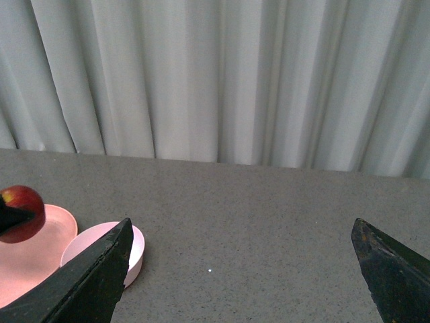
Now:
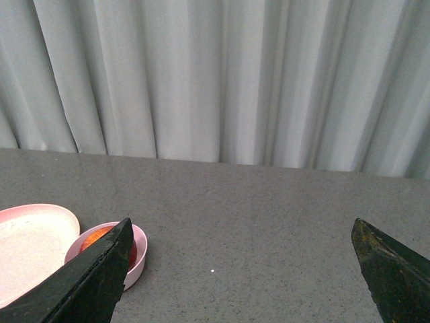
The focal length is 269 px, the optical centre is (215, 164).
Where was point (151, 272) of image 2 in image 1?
[148, 272]
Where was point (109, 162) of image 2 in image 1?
[107, 162]
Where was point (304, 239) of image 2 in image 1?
[302, 239]
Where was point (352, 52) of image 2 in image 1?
[349, 52]
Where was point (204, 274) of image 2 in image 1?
[202, 274]
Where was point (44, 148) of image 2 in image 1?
[42, 148]
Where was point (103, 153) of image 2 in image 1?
[101, 153]
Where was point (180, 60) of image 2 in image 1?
[177, 61]
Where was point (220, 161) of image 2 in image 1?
[218, 161]
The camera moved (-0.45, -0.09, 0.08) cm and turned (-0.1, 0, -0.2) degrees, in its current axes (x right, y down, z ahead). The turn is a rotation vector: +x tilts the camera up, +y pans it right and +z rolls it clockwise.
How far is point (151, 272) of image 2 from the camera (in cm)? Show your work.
Match in image 1: (148, 272)
Lens distortion: small
Without the rotation = (148, 272) rotated by (0.1, 0, 0.2) degrees = (148, 271)
Disparity in x = 148 - 151 = -3 px, too small to triangulate
Estimated depth ≈ 42.4 cm
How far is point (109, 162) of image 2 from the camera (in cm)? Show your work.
Match in image 1: (107, 162)
Lens distortion: small
Without the rotation = (107, 162) rotated by (0.1, 0, 0.2) degrees = (107, 161)
Disparity in x = 107 - 109 = -2 px, too small to triangulate
Estimated depth ≈ 72.1 cm
